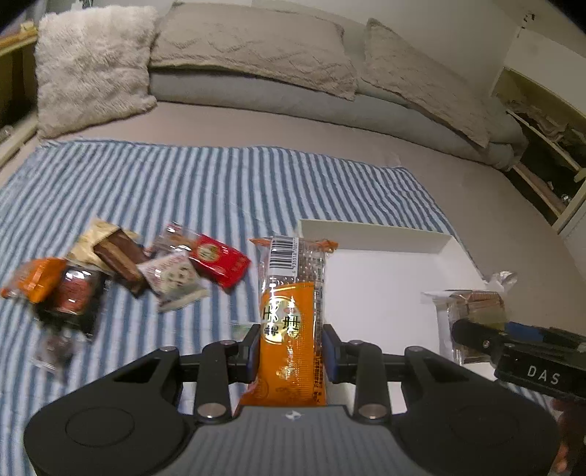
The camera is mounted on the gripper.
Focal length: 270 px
Which is the far one, the blue-striped blanket seen at column 219, row 189 or the white box seen at column 384, row 292?
A: the white box B: the blue-striped blanket
Answer: B
Which is the far one, the point at column 385, row 347 or the long orange snack bar seen at column 293, row 315?
A: the long orange snack bar seen at column 293, row 315 B: the point at column 385, row 347
Answer: B
Which is the far one, the point at column 297, row 396 or the point at column 507, row 161?
A: the point at column 297, row 396 B: the point at column 507, row 161
Answer: B
Which is the far one, the point at column 118, row 112 or the point at column 91, row 100?
A: the point at column 91, row 100 B: the point at column 118, row 112
Answer: B
Which is the far one, the point at column 481, row 116 or the point at column 188, row 199?
A: the point at column 481, row 116 B: the point at column 188, row 199
Answer: A
How far does the long orange snack bar seen at column 293, row 315 sit from the blue-striped blanket seen at column 219, row 189?
A: 38.0 centimetres B: 24.7 centimetres C: 58.5 centimetres D: 16.0 centimetres
Answer: A
